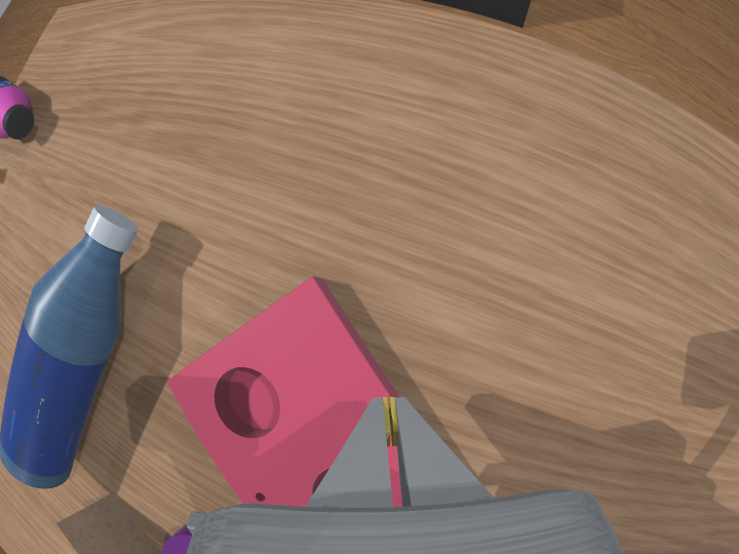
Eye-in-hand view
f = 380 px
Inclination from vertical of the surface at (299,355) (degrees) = 90
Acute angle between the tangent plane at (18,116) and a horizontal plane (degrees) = 89
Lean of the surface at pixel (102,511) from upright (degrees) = 0
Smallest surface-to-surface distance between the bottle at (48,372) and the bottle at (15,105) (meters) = 0.170
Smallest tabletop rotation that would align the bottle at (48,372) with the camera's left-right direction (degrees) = 57
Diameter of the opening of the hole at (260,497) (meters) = 0.006
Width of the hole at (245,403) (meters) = 0.037
